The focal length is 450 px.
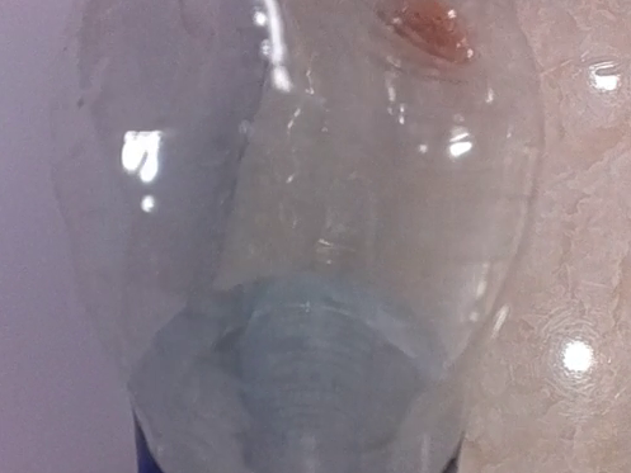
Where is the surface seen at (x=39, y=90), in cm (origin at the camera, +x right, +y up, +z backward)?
(-34.8, 19.2, -47.7)

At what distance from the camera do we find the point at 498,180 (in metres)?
0.343

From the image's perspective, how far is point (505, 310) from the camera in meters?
0.331

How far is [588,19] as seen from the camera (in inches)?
12.37

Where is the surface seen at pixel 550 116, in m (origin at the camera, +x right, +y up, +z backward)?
(0.197, 0.102, -0.333)

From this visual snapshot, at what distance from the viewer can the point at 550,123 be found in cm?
33.2

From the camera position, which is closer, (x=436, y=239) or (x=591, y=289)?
(x=591, y=289)

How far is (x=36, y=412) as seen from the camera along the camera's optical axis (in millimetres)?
496

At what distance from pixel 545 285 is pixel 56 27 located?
62.4cm

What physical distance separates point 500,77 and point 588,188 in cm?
12.3

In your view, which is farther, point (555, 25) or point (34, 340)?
point (34, 340)

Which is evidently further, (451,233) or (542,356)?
(451,233)

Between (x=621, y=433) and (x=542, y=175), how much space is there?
0.206 meters

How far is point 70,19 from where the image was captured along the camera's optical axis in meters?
0.489

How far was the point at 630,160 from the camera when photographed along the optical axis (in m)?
0.277

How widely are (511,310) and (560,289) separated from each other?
4.4cm

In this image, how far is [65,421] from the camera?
1.722 ft

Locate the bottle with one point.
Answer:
(305,246)
